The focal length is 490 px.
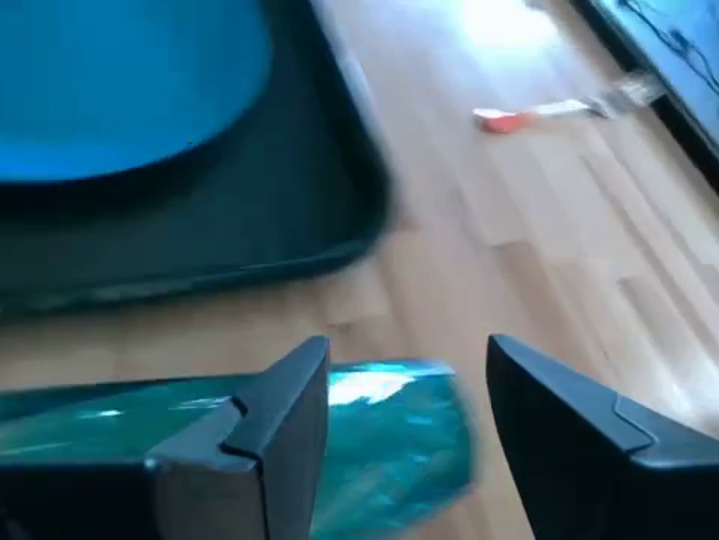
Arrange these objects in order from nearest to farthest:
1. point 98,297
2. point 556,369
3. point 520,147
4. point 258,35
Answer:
point 556,369 → point 98,297 → point 258,35 → point 520,147

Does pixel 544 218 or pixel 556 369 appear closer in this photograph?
pixel 556 369

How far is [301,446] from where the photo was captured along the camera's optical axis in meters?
0.077

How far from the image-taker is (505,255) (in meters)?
0.325

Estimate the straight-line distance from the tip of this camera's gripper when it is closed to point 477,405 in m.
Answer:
0.172

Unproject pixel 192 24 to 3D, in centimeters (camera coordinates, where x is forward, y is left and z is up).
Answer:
(33.0, 11.3, 16.6)

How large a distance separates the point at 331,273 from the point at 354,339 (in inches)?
1.61

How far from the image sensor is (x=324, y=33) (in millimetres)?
358

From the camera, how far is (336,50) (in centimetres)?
34.9

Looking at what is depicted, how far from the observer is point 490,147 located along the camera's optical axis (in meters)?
0.376

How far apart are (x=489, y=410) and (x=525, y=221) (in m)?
0.147

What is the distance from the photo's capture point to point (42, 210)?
0.243 meters

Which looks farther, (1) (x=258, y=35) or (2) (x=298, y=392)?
(1) (x=258, y=35)

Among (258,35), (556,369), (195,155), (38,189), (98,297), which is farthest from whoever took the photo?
(258,35)

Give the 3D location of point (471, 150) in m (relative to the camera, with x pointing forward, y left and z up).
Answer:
(0.368, -0.085, 0.090)

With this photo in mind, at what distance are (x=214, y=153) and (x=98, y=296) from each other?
0.371 feet

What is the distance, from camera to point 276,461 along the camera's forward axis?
0.208 ft

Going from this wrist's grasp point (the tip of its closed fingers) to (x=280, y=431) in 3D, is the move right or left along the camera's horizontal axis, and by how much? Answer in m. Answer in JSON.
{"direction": "left", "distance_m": 0.023}

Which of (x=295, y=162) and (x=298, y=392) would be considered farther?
(x=295, y=162)

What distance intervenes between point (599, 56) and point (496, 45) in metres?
0.134

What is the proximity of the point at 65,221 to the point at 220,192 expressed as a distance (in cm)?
7.9

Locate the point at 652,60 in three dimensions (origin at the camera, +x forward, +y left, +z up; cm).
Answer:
(49.9, -30.6, 21.9)

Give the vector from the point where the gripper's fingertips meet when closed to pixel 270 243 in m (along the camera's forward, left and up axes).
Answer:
(0.163, 0.062, 0.033)

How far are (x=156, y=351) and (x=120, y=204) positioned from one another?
8.4 centimetres

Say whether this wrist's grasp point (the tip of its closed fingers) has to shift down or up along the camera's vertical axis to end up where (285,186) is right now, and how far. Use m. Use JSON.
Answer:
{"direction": "up", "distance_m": 0.069}

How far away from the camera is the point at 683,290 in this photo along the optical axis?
0.360m

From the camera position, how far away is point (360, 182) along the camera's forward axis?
1.009 feet
